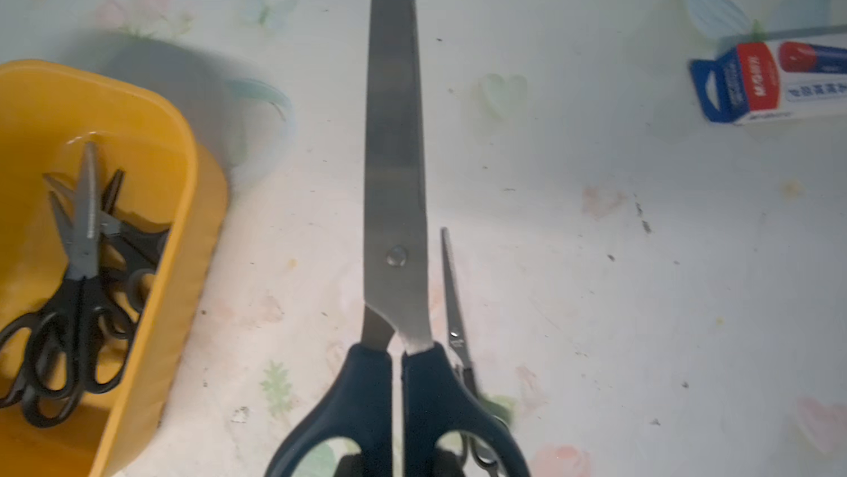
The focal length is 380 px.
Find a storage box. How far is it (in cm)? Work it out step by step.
Position in the image: (830, 74)
Edges: (805, 37), (813, 115)
Size in the image = √((813 - 805)² + (115 - 37)²) = 78 px
Physical size ≈ 5.4 cm
Depth = focal length × physical size / size in the image = 380 × 5.4 / 78 = 26.3 cm
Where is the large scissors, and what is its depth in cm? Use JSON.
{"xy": [441, 409], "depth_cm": 8.5}
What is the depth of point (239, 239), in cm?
28.7
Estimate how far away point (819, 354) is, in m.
0.256
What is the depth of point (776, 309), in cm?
26.2
